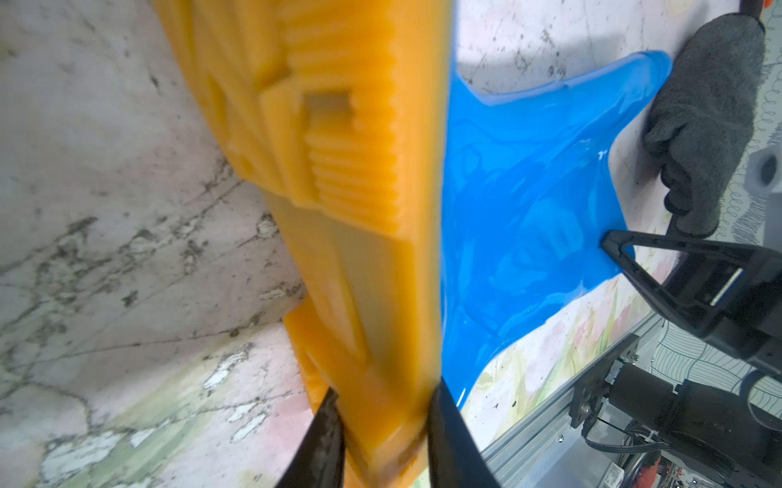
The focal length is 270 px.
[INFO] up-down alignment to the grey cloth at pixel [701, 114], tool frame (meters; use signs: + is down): -0.07
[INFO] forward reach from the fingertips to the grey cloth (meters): 0.19
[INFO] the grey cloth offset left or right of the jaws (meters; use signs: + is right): 0.27
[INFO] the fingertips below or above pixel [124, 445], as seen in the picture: above
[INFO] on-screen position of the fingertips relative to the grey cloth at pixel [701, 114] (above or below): below
